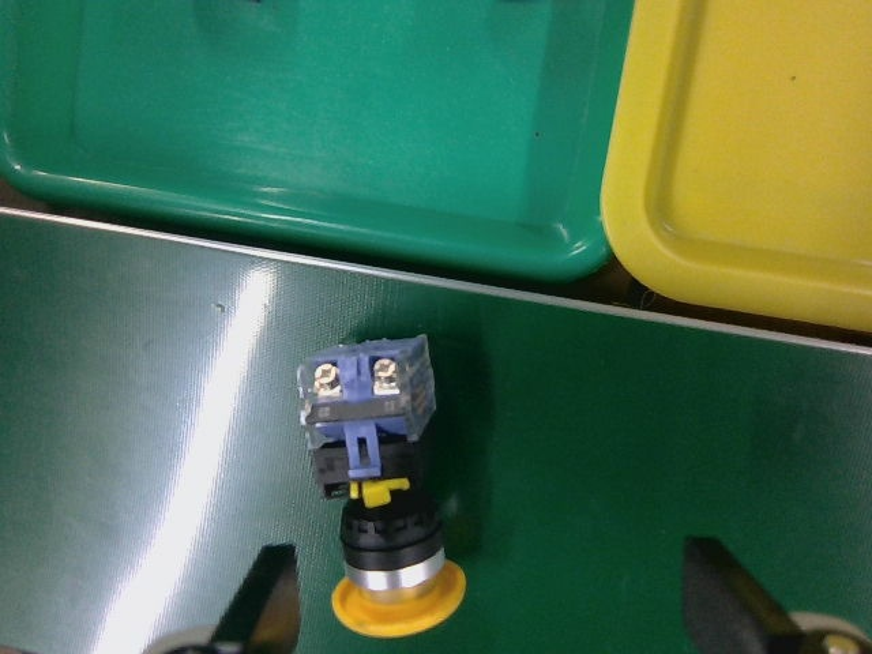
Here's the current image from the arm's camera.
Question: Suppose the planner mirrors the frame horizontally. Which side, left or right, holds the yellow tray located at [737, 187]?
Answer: left

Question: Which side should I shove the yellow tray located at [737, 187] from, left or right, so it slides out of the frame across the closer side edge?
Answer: left

